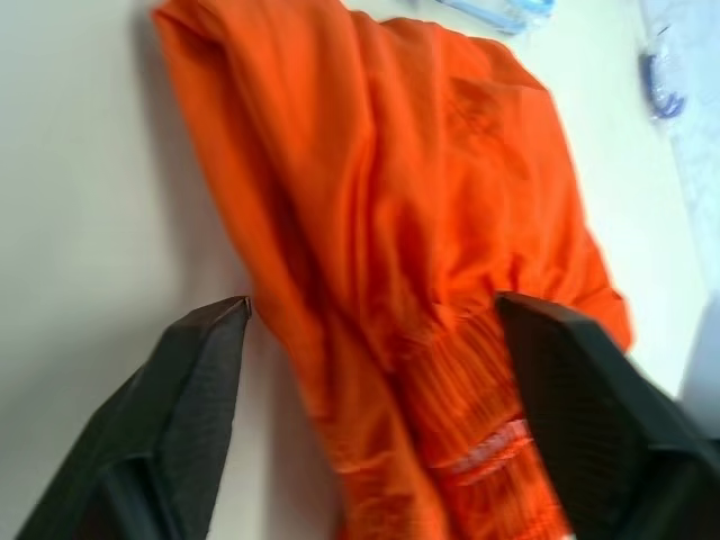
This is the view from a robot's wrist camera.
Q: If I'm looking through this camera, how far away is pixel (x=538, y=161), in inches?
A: ~6.0 inches.
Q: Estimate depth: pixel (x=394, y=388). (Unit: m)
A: ~0.106 metres.
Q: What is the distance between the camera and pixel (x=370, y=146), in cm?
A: ~10.4 centimetres.
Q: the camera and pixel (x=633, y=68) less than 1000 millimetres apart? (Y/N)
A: Y.
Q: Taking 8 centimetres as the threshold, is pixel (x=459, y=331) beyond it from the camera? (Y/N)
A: Y.
